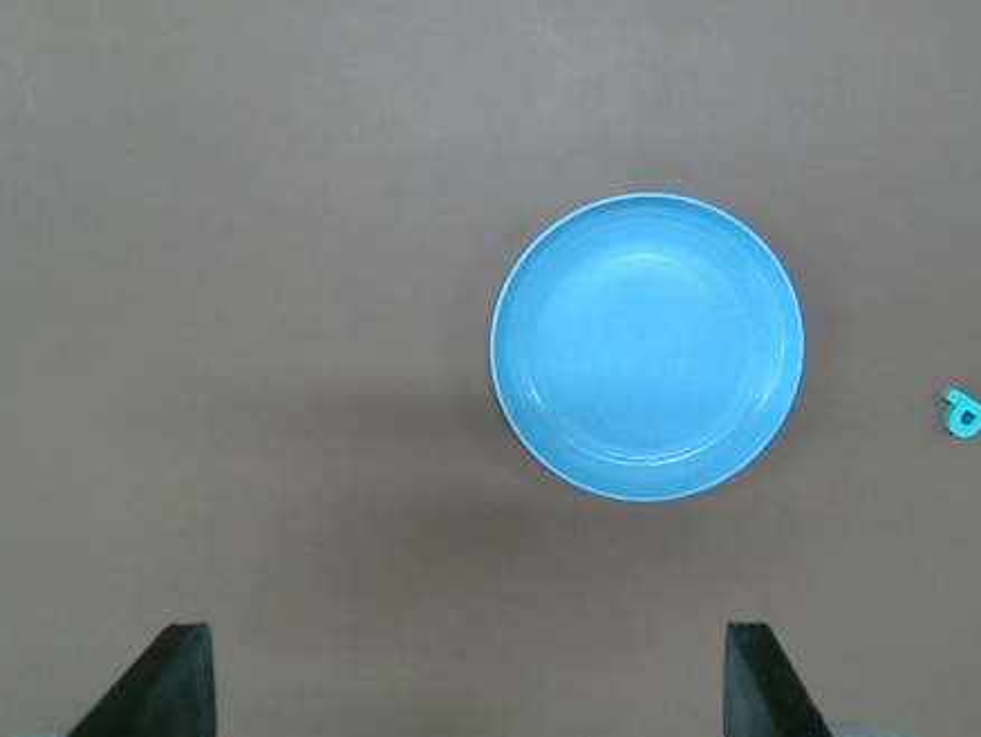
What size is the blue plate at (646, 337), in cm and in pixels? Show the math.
Physical size ≈ 19.6 cm
Edge pixels: (491, 347), (802, 347)
Size in the image = 802 - 491 = 311 px
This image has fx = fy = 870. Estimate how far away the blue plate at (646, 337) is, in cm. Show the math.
Depth = focal length * physical size / size in the image = 870 * 19.6 / 311 = 54.8 cm
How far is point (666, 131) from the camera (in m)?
0.56
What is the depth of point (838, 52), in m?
0.55
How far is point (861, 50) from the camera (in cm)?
54.9
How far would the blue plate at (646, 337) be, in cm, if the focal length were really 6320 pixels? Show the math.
Depth = focal length * physical size / size in the image = 6320 * 19.6 / 311 = 398.3 cm
